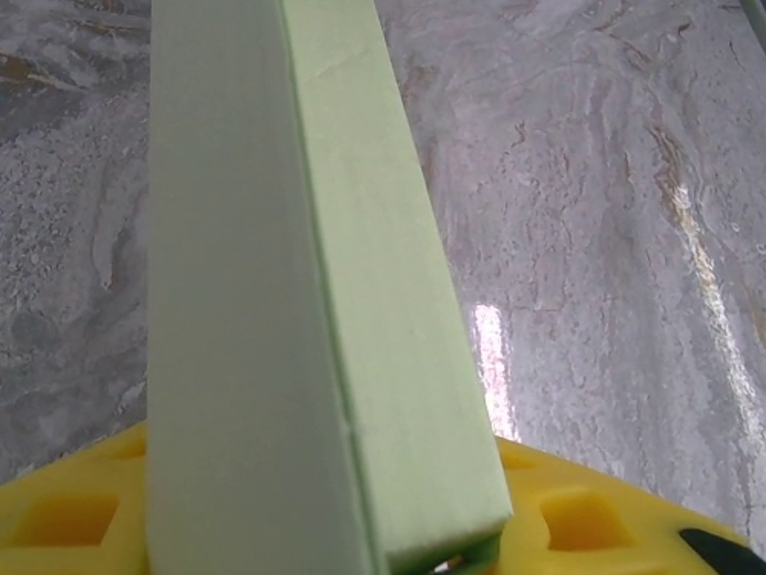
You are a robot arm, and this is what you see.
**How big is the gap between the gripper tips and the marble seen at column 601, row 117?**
Estimated at 0.227 metres.

